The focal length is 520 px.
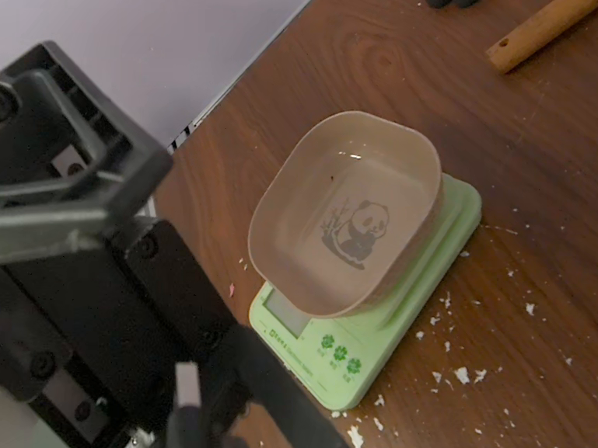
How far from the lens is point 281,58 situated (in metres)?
0.650

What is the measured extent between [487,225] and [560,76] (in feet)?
0.379

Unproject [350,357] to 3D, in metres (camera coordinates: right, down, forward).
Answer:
(0.032, 0.088, 0.403)

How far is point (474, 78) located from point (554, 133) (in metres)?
0.085

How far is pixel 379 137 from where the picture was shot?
1.375 ft

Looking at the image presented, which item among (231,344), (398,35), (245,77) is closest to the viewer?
(231,344)

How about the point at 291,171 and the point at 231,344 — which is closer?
the point at 231,344

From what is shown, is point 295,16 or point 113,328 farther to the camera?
point 295,16

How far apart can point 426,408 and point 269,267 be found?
141mm

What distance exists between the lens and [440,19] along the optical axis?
519mm

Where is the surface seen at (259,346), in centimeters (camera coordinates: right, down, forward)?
(-1.4, 3.7, 17.6)

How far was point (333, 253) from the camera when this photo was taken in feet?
1.412

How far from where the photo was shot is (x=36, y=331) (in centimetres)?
13.9

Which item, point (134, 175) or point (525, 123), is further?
point (525, 123)

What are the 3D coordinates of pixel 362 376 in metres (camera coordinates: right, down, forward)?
(0.039, 0.096, 0.391)

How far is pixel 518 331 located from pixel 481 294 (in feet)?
0.103

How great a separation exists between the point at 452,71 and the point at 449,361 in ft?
0.762

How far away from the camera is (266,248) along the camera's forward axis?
0.448 meters

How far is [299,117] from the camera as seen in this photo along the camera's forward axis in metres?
0.582

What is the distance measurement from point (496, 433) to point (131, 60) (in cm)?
57.3

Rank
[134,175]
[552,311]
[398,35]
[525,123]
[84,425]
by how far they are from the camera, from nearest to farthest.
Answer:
[134,175] → [84,425] → [552,311] → [525,123] → [398,35]

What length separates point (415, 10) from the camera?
543 mm

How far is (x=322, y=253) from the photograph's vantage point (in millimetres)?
436
